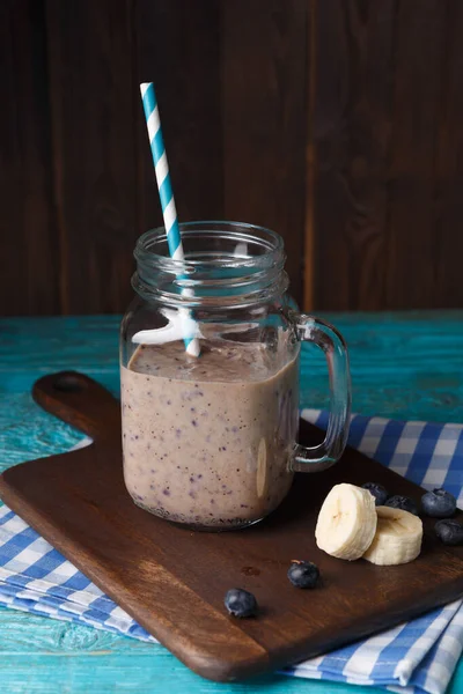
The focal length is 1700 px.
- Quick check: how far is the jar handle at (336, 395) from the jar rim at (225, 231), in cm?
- 10.0 cm
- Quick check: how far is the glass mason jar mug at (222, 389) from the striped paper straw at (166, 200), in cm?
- 9.2 cm
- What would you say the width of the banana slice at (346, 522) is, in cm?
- 3.3 cm
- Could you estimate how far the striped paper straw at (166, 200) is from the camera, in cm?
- 78.2 cm
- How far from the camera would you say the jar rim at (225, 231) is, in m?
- 0.843 m
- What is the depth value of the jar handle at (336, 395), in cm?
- 81.5 cm
